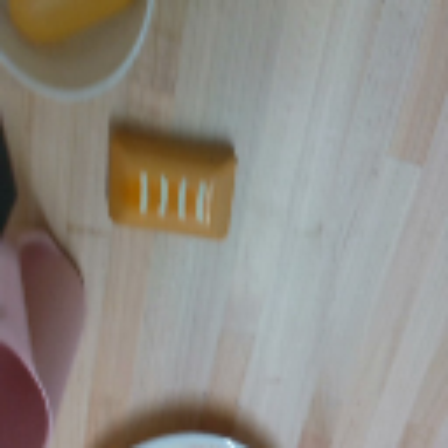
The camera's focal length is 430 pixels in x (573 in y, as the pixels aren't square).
Operator: Tell me the actual length of the bread. Use a full sentence.
Robot: The real-world length of the bread comes to approximately 8.9 centimeters.
Operator: Any idea how far the cup near (43,341) is from the bowl near (71,57)? Use a full sentence.
Robot: Taking depth into account, the cup and the bowl are 14.1 centimeters apart.
